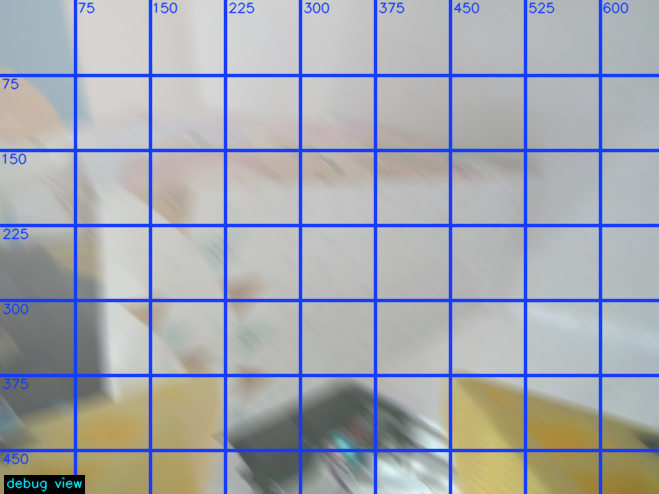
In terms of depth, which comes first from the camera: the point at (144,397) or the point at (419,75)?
The point at (144,397) is closer to the camera.
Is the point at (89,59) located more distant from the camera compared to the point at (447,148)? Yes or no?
Yes
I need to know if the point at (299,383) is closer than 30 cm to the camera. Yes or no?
Yes
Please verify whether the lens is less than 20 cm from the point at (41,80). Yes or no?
No
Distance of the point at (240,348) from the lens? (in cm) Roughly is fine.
Roughly 14 cm.
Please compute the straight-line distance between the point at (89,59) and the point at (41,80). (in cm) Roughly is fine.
roughly 7 cm
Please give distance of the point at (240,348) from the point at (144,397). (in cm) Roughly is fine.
It comes to 7 cm.
